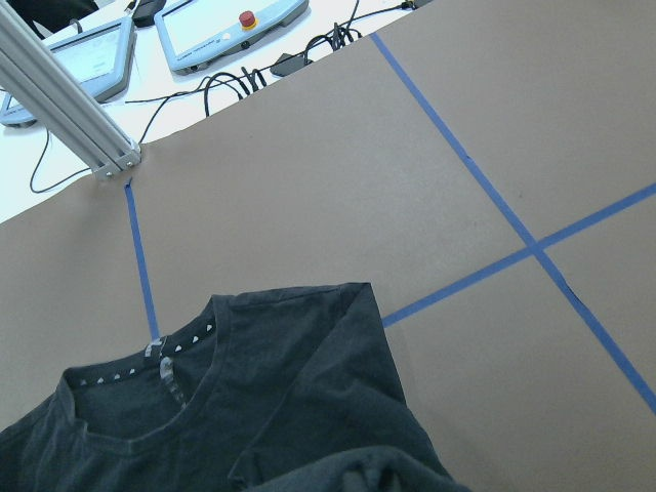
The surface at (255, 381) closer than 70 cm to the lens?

Yes

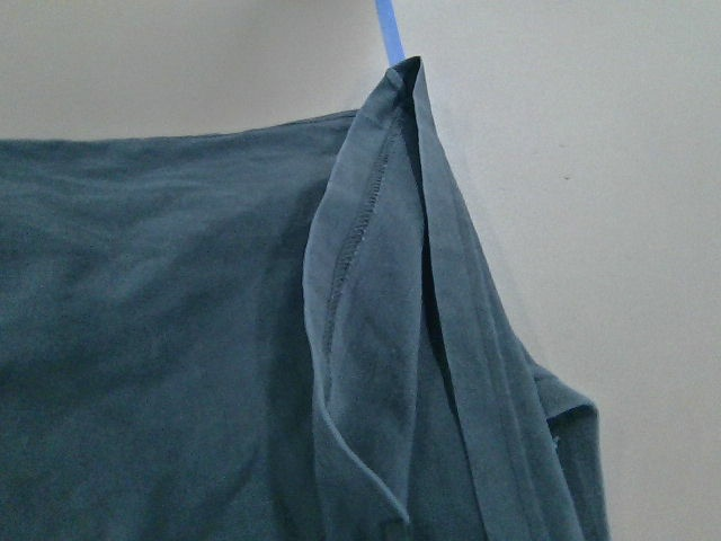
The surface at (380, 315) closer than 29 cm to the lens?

Yes

